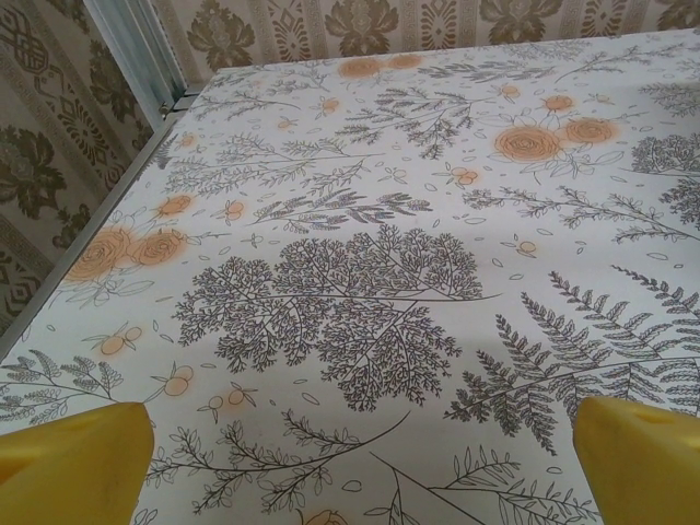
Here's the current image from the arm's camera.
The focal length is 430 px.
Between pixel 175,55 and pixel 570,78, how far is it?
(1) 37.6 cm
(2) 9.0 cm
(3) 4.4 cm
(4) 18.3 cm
(1) 37.6 cm
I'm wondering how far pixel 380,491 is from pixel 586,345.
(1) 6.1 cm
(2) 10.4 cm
(2) 10.4 cm
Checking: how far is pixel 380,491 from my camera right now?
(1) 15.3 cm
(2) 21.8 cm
(1) 15.3 cm
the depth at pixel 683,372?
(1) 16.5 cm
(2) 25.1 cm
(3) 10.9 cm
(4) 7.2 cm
(1) 16.5 cm
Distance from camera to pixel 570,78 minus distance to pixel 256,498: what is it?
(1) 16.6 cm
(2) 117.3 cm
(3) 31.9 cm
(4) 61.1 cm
(1) 16.6 cm
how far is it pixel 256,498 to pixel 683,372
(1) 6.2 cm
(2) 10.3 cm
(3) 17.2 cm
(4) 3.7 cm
(3) 17.2 cm
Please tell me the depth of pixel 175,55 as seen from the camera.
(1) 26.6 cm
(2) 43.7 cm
(2) 43.7 cm
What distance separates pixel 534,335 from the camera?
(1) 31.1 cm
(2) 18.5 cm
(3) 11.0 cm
(2) 18.5 cm
